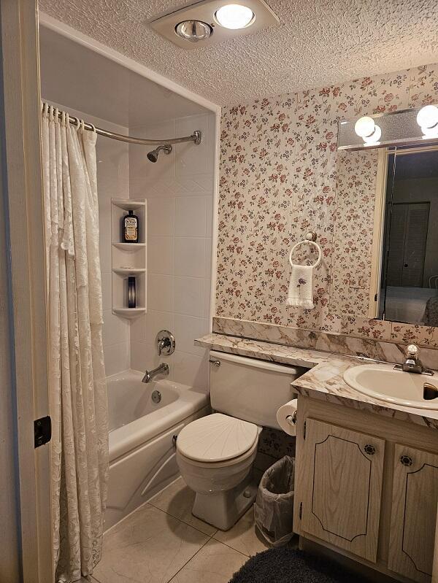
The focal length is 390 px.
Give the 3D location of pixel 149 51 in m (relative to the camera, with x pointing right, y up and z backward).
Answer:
(-0.30, 1.04, -1.69)

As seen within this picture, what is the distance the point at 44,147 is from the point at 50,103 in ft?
3.48

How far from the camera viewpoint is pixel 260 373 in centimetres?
207

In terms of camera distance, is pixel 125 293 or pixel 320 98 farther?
pixel 125 293

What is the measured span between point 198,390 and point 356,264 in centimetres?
127

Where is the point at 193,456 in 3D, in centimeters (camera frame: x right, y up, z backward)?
(-12, -75, -178)

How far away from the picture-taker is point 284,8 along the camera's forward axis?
133cm

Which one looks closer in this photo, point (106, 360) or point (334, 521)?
point (334, 521)

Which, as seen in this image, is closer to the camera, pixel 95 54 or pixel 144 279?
pixel 95 54

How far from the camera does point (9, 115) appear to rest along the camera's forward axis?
2.64 ft

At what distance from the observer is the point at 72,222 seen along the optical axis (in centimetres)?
155

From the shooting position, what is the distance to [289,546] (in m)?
1.81

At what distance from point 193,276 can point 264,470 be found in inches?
50.1

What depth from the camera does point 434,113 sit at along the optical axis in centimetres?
167

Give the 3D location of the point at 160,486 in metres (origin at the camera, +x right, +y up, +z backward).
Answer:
(-0.34, -1.11, -2.22)

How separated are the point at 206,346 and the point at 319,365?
27.5 inches

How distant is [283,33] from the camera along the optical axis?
1490 millimetres

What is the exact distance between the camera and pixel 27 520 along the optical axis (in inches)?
35.0

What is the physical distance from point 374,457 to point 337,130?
154 centimetres

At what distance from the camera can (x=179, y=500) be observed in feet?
7.06

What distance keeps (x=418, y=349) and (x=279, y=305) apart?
0.75 metres

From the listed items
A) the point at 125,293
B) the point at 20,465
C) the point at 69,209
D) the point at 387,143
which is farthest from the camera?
the point at 125,293

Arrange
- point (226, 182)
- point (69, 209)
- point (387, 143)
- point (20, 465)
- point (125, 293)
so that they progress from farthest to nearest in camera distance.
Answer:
point (125, 293)
point (226, 182)
point (387, 143)
point (69, 209)
point (20, 465)
